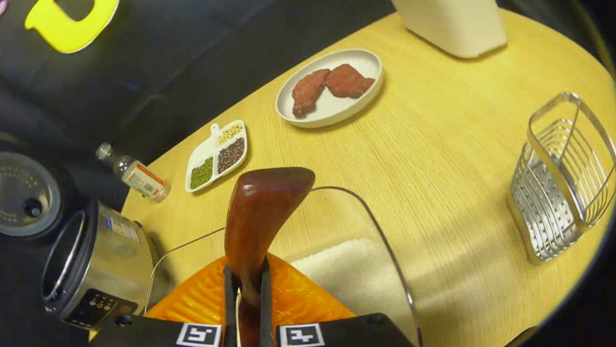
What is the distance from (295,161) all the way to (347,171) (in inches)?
3.64

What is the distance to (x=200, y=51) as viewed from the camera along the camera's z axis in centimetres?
54.6

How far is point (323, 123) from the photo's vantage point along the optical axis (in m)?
0.376

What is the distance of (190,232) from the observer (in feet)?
1.292

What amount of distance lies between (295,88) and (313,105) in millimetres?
68

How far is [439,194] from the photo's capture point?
0.241 metres

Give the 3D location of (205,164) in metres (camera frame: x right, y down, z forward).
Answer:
(-0.212, -0.020, 0.488)

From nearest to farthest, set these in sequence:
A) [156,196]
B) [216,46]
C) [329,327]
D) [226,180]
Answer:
[329,327]
[226,180]
[156,196]
[216,46]

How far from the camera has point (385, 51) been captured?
43.3 cm

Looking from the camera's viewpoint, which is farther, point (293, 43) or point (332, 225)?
point (293, 43)

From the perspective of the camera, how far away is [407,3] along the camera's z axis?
312 mm

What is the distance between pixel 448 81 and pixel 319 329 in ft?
1.246

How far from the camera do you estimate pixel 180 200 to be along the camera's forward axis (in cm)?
47.5

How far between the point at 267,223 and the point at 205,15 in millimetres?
658

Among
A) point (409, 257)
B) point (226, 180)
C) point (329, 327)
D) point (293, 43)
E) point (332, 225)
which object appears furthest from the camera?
point (293, 43)

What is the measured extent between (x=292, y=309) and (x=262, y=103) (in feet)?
1.738

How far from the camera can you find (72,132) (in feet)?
1.727

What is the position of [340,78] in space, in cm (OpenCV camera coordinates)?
(6.6, -19.0, 41.7)

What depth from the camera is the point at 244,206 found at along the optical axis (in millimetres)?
93

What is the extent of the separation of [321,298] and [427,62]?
42.1 cm

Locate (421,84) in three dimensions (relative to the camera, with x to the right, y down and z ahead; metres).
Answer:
(0.185, -0.147, 0.337)

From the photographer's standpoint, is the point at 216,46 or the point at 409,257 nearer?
the point at 409,257

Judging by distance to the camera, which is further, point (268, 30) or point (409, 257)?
point (268, 30)
